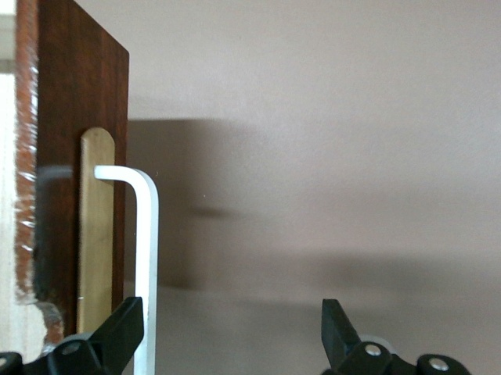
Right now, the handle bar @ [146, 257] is 5.3 cm from the gripper tips.
